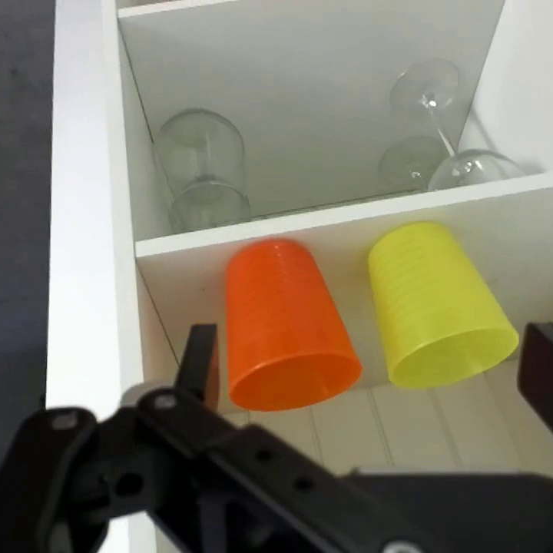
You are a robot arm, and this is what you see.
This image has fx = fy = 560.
**Question:** Is the yellow cup at (437, 299) too wide to fit in the gripper, which opens to 13 centimetres?
**Answer:** no

**Question:** Camera directions only: what left/right, up/down and forward/back move takes the orange cup at (280, 322) to the yellow cup at (437, 299)? A rough figure will do.
**Answer:** right: 9 centimetres / up: 1 centimetre / forward: 2 centimetres

